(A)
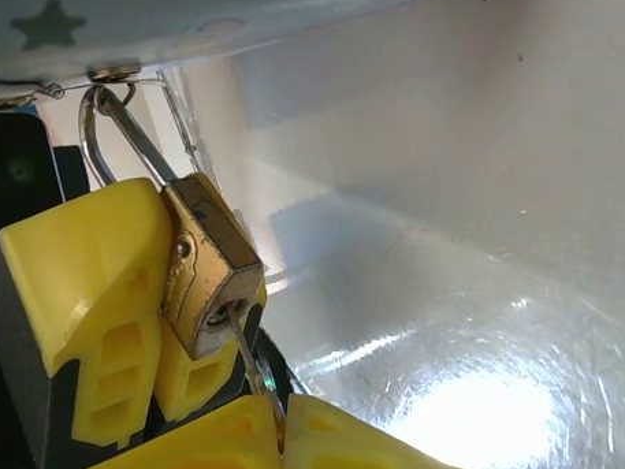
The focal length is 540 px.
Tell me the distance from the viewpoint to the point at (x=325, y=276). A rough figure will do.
20 cm
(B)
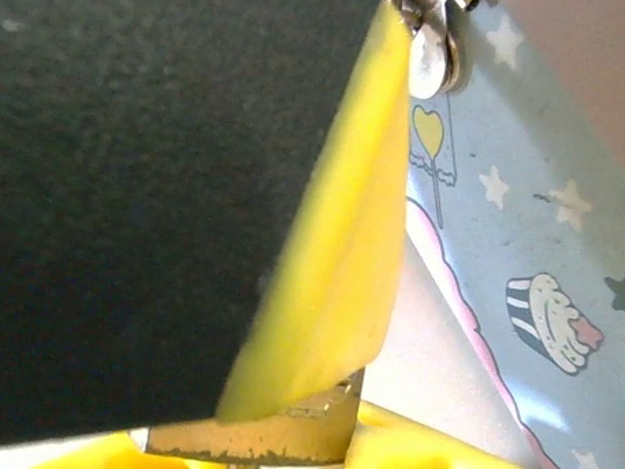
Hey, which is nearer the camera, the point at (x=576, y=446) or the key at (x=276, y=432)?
The key at (x=276, y=432)
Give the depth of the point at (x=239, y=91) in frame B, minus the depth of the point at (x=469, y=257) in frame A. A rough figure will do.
-7 cm
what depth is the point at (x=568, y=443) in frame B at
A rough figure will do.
11 cm
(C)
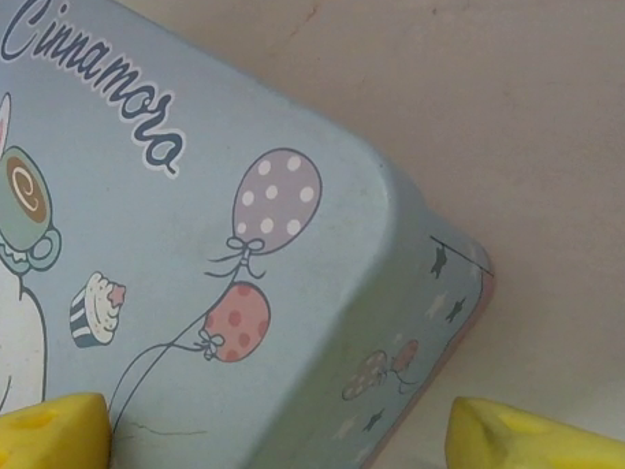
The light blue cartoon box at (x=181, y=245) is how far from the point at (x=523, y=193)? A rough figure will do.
9 cm
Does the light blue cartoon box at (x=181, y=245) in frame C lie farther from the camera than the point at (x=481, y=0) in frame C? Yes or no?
No
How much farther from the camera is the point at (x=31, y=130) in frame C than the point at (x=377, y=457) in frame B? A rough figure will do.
4 cm
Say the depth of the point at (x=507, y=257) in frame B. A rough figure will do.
9 cm
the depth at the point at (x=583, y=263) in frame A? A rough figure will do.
8 cm
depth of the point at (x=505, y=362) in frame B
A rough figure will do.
11 cm
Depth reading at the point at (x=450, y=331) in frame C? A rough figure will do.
12 cm
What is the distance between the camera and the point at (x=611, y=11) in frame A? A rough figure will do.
6 cm
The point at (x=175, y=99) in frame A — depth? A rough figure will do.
40 cm
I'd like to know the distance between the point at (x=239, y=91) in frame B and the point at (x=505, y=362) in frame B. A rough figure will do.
10 cm
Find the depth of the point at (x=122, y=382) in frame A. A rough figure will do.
11 cm
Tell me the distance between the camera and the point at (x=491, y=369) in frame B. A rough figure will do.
12 cm
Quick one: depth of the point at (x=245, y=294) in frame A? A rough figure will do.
11 cm
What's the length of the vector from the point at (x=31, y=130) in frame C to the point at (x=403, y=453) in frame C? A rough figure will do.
12 cm
